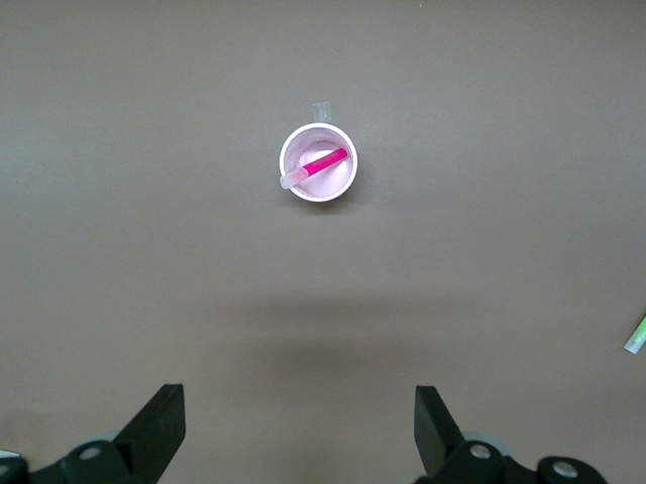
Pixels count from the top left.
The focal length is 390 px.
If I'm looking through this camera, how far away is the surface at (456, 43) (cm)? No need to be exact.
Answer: 50 cm.
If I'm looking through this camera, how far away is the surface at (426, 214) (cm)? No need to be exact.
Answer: 53 cm.
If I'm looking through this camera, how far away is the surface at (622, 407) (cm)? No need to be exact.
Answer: 56 cm.
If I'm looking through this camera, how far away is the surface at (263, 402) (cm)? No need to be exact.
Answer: 59 cm.
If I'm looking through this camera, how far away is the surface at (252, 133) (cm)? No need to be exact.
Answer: 53 cm.
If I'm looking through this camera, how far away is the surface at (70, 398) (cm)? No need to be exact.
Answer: 60 cm.
